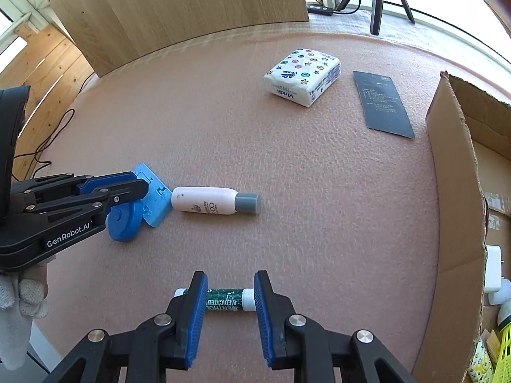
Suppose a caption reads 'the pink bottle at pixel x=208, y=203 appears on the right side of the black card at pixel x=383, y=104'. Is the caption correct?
no
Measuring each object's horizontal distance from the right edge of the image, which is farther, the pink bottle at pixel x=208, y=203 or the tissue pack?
the pink bottle
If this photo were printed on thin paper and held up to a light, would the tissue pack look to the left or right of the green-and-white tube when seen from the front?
right
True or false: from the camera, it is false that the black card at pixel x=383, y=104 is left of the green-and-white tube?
true
